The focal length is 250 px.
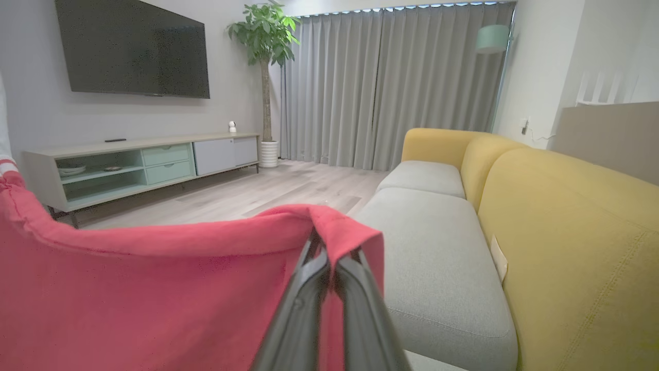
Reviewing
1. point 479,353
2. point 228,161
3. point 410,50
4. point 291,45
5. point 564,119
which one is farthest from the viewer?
point 291,45

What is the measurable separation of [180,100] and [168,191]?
0.940m

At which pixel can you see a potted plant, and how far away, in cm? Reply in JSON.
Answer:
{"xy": [265, 31], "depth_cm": 286.8}

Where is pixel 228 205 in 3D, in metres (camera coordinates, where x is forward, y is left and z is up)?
(2.176, 0.865, 0.013)

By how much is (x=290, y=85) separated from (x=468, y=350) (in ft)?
13.490

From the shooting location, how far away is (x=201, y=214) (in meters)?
1.953

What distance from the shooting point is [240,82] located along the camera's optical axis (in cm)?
320.2

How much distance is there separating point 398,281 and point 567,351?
1.193ft

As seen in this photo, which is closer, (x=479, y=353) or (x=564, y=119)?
(x=479, y=353)

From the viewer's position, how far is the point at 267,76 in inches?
129.62

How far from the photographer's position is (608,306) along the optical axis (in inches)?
15.70

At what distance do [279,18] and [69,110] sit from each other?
2.361 metres

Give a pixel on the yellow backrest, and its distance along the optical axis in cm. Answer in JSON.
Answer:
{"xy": [576, 231], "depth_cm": 49.6}

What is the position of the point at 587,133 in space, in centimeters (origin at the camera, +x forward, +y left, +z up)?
(105.8, -112.3, 32.0)

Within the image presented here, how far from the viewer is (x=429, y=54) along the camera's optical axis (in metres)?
3.113

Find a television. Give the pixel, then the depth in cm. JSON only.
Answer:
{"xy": [134, 52], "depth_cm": 194.7}

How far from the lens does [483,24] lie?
9.292ft

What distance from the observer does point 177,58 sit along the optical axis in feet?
7.494

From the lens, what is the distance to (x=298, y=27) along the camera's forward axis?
11.830 feet

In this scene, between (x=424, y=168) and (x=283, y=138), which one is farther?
(x=283, y=138)
